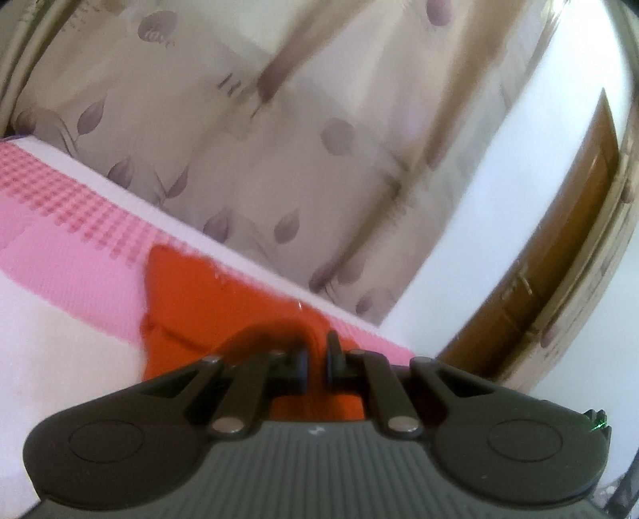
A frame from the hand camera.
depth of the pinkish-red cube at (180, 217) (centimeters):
not in frame
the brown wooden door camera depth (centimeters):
114.9
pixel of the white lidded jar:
white lidded jar not visible
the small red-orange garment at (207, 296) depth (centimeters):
42.0
